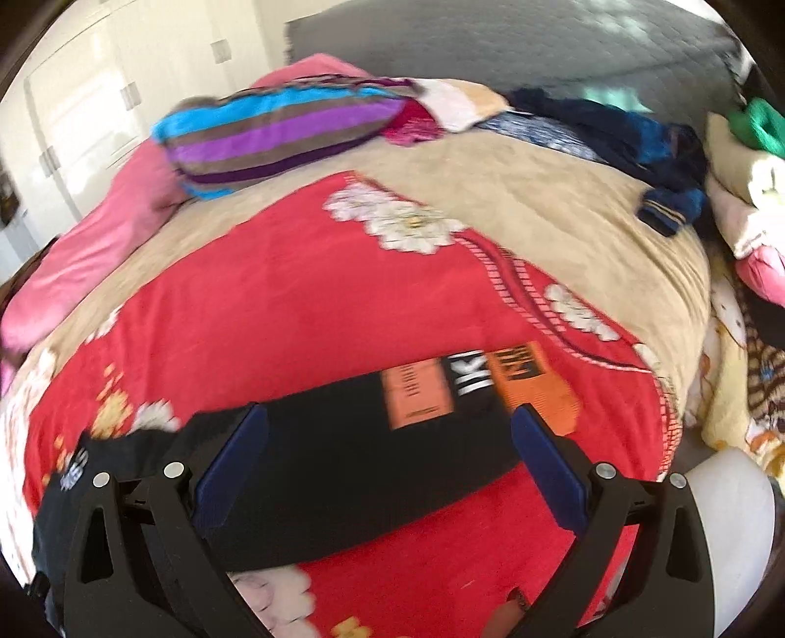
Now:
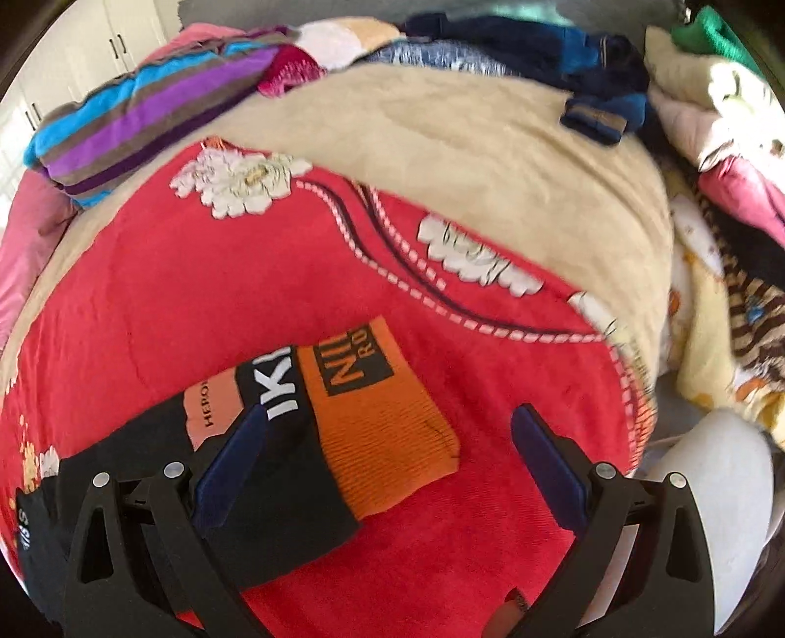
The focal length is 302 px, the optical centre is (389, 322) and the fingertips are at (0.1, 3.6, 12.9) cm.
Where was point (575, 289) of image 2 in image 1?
[637, 341]
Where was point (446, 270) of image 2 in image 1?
[564, 320]
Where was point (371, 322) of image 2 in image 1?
[528, 343]
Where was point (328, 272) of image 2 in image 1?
[489, 308]
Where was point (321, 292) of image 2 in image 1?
[486, 321]
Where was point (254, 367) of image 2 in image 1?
[450, 360]
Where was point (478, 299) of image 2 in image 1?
[582, 340]
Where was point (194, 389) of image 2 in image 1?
[396, 370]
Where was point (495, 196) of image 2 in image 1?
[591, 273]
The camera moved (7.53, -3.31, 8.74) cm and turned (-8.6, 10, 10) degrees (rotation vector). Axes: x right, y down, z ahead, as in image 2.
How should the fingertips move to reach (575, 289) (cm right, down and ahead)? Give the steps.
Same point in image 1: (637, 341)
Lens distortion: too large to triangulate
Estimated depth ≈ 15.0 cm
Right of the camera ≈ 10.7 cm
Down from the camera ≈ -1.9 cm
From the fingertips = (right, down, depth) - fingertips = (10.7, -1.9, 15.0) - (0.1, 3.6, 12.9) = (10.6, -5.5, 2.1) cm
Between the fingers? no
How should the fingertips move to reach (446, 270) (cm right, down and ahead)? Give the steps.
Same point in image 1: (564, 320)
Lens distortion: too large to triangulate
Estimated depth ≈ 17.2 cm
Right of the camera = (x - centre x) * depth / focal length = (446 - 389) * 17.2 / 302 = 3.2 cm
Down from the camera = (y - centre y) * depth / focal length = (270 - 322) * 17.2 / 302 = -3.0 cm
From the fingertips = (right, down, depth) - fingertips = (3.2, -3.0, 17.2) - (0.1, 3.6, 12.9) = (3.1, -6.6, 4.3) cm
Between the fingers? no
